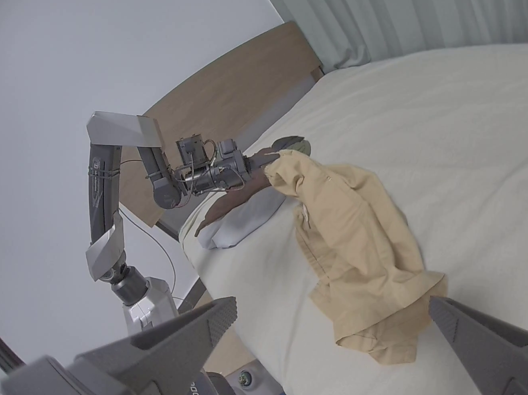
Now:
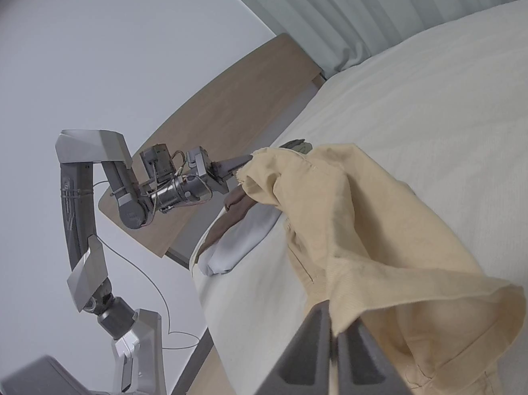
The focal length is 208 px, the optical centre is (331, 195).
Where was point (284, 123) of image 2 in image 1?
[279, 111]
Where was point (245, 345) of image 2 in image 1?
[257, 306]
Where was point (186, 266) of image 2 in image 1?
[175, 237]
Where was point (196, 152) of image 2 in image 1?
[230, 146]
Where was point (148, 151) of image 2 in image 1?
[186, 141]
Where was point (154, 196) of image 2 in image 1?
[187, 181]
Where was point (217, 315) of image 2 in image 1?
[223, 284]
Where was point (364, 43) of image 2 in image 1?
[366, 46]
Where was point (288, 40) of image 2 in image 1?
[295, 29]
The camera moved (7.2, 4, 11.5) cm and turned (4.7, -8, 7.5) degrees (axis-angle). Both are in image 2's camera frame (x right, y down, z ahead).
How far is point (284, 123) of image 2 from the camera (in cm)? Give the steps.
Match in image 1: (279, 111)
Lens distortion: too large to triangulate
Depth ≈ 121.7 cm
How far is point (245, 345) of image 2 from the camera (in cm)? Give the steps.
Match in image 1: (257, 306)
Lens distortion: too large to triangulate
Depth ≈ 27.7 cm
